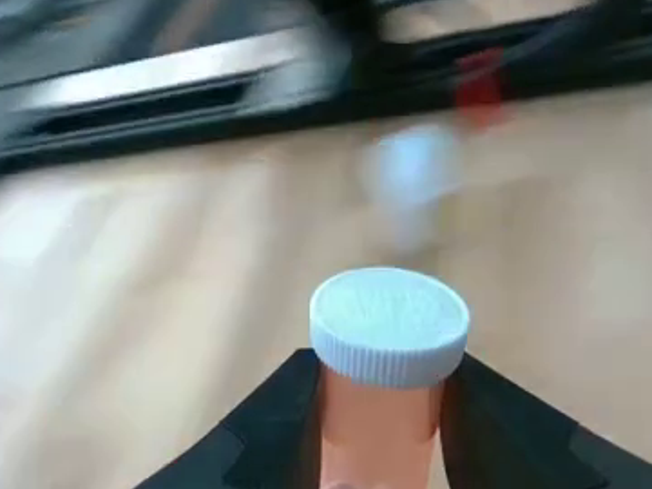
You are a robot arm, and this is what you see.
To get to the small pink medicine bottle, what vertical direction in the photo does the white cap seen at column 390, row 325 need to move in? Down.
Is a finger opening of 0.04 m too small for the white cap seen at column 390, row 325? No.
